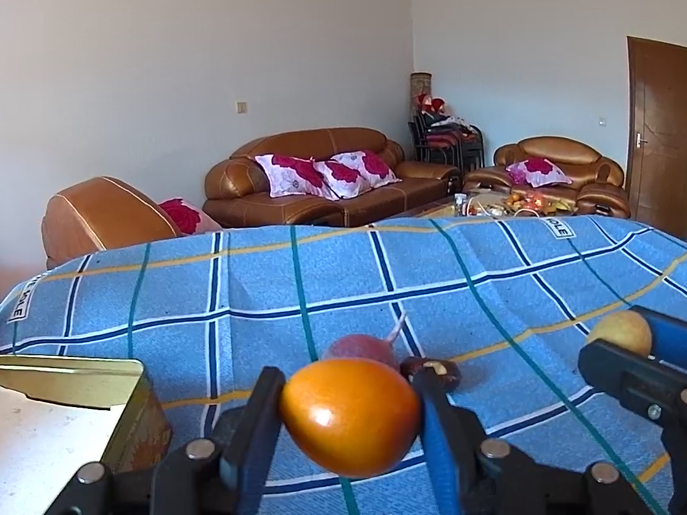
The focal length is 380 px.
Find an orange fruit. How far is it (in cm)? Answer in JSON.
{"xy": [350, 425], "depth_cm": 9.2}
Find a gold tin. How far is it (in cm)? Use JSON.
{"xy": [50, 375], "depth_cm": 20.7}
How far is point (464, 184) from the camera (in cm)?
327.7
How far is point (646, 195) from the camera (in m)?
3.055
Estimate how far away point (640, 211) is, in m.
3.146
